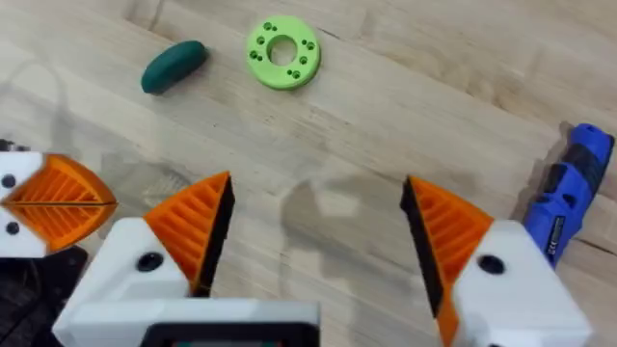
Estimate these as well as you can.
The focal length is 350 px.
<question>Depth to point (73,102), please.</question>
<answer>45.5 centimeters</answer>
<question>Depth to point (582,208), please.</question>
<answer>38.0 centimeters</answer>
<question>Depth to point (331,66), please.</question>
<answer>43.8 centimeters</answer>
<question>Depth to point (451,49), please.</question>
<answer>43.1 centimeters</answer>
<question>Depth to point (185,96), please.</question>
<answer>44.7 centimeters</answer>
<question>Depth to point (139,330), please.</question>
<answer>9.8 centimeters</answer>
